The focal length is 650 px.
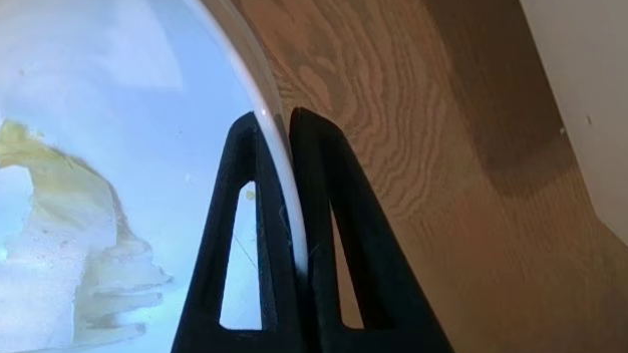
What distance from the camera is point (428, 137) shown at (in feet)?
2.63

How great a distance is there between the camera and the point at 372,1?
63.5 cm

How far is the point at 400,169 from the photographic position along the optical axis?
81.5cm

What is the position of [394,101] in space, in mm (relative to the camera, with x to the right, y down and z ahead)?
(87, -83, 736)

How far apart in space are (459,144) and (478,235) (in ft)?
0.66

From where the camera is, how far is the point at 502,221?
98.0 centimetres

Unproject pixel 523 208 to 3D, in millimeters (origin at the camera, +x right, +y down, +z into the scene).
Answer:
(297, 45, 982)

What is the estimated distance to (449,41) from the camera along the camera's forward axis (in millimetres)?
712

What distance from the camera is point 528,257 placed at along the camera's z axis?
1083mm

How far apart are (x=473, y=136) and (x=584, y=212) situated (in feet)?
1.08

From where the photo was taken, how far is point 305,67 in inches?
25.66

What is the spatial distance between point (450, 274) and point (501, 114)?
0.30 metres

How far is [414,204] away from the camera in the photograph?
872mm

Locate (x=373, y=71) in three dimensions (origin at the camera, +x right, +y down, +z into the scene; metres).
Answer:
(0.060, -0.111, 0.695)

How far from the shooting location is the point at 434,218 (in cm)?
90.8

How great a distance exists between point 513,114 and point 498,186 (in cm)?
12.1
